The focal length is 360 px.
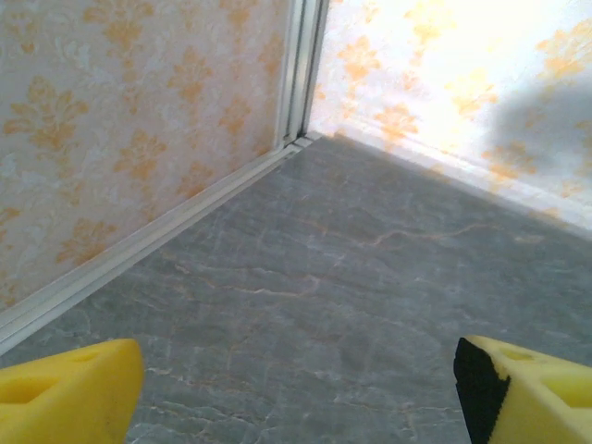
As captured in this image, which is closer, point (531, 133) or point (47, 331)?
point (47, 331)

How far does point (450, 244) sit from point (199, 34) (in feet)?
1.031

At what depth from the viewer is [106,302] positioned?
256 mm

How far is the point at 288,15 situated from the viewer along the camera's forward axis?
1.453 feet

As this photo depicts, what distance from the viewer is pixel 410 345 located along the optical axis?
259mm

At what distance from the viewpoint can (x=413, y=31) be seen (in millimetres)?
420

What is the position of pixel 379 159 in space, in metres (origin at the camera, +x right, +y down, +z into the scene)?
(0.115, -0.082, 0.473)

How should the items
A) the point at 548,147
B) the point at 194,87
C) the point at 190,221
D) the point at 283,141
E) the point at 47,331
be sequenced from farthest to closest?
1. the point at 283,141
2. the point at 548,147
3. the point at 194,87
4. the point at 190,221
5. the point at 47,331

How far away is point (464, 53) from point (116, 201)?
40.2cm

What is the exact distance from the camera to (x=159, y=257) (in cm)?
29.4

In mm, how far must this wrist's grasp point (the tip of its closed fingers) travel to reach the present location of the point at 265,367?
151

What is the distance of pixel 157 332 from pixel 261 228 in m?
0.133

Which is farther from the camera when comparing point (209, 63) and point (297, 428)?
point (209, 63)

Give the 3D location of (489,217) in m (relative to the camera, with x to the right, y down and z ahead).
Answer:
(0.219, -0.006, 0.400)

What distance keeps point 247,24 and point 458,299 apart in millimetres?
347

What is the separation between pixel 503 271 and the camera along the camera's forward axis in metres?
0.333

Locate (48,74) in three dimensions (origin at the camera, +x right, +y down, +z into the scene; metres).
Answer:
(-0.164, -0.100, 0.243)

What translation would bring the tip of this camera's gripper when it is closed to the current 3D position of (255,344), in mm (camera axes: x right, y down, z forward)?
(-25, 47, 151)

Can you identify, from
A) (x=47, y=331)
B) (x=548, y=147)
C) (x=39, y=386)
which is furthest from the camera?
(x=548, y=147)

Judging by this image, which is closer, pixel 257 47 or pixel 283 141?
pixel 257 47

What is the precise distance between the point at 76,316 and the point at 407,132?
0.424 metres

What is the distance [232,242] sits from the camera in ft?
1.044

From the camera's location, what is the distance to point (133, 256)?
29.2 cm

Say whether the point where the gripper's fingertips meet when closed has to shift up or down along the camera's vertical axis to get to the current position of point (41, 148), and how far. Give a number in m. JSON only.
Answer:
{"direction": "up", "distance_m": 0.088}

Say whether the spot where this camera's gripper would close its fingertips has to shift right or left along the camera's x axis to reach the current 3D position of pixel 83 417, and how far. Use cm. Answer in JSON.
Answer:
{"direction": "left", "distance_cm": 4.4}

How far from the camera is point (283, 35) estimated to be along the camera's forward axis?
0.455 meters

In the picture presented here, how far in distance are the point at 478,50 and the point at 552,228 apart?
21.3 cm
